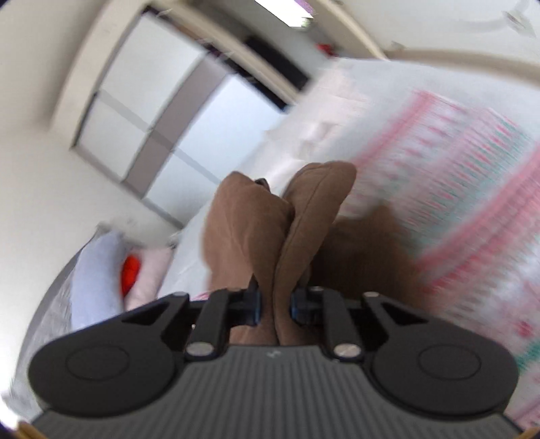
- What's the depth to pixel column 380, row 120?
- 45.6 centimetres
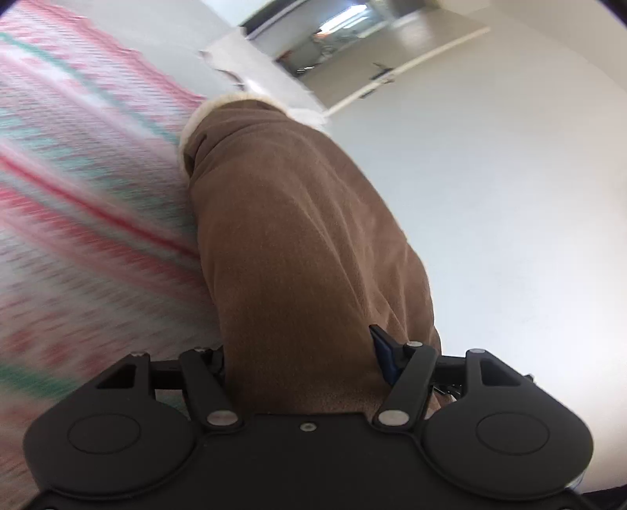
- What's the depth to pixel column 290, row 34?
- 273.4 centimetres
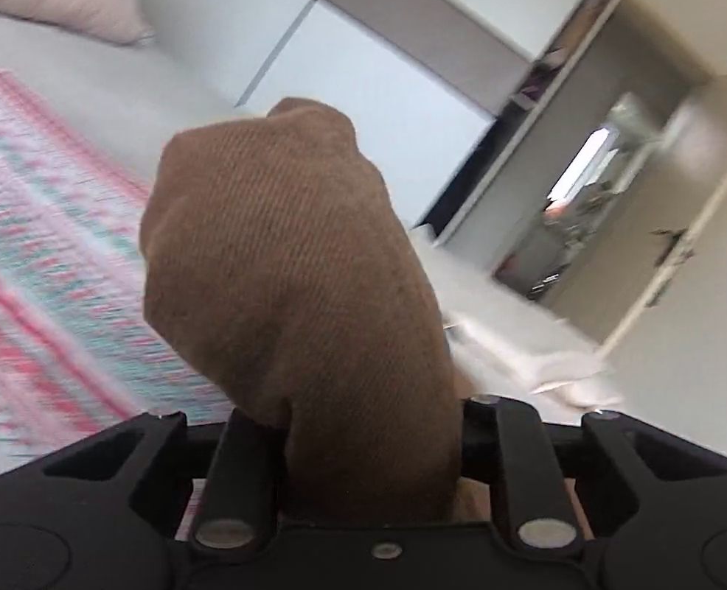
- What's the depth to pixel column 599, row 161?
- 373.0 centimetres
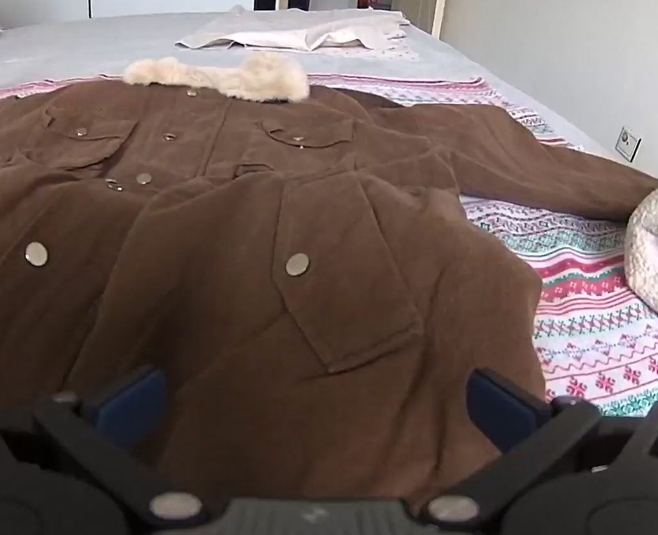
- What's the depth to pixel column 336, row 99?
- 59.2 centimetres
